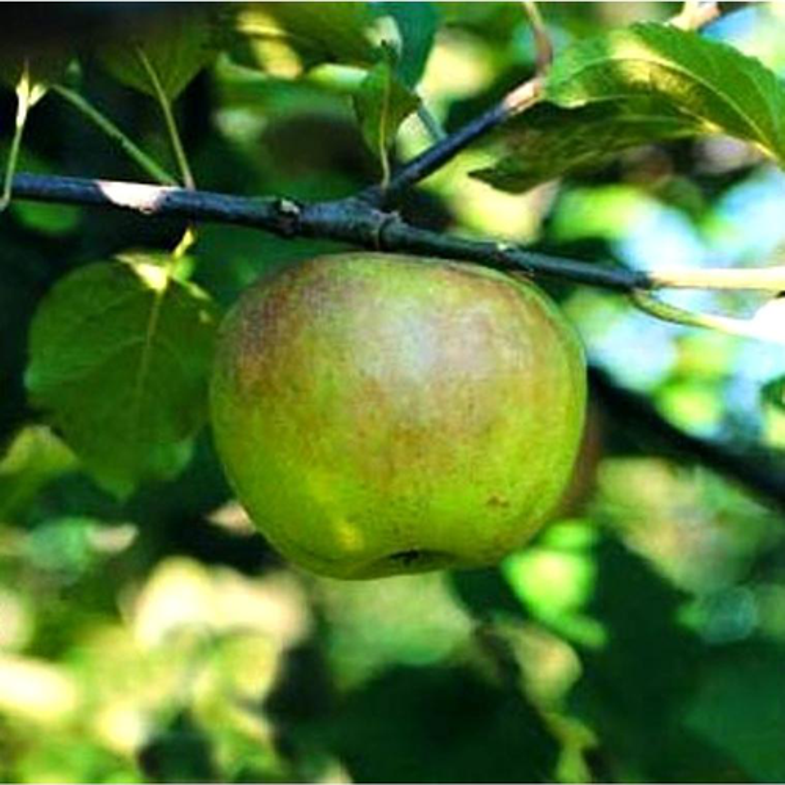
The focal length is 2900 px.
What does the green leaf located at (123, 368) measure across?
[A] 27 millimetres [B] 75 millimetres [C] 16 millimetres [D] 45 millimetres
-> D
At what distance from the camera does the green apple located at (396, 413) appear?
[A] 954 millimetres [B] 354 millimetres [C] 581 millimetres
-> C
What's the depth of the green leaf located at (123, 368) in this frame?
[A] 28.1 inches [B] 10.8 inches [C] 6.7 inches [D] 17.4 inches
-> A
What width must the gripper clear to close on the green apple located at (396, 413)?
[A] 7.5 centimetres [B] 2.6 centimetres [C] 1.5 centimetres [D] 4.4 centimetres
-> A
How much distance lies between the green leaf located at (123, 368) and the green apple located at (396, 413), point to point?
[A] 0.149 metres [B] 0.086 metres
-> A
